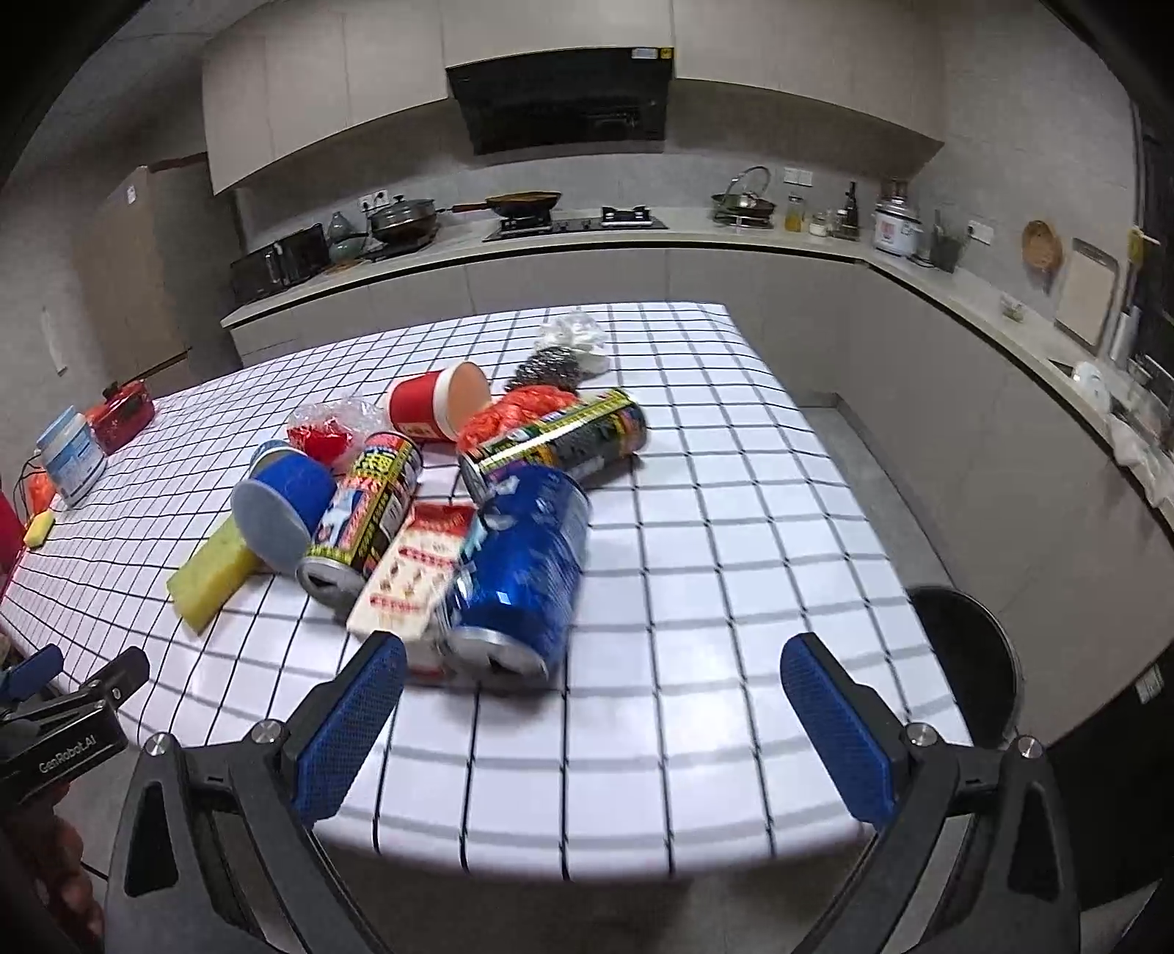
**To pick up the blue Pepsi can located at (507, 614), how wide is it across (cm)? A rough figure will do.**
About 6 centimeters.

**How far does the camera sit from the blue Pepsi can located at (507, 614) (cm)? A rough figure will do.**
About 19 centimeters.

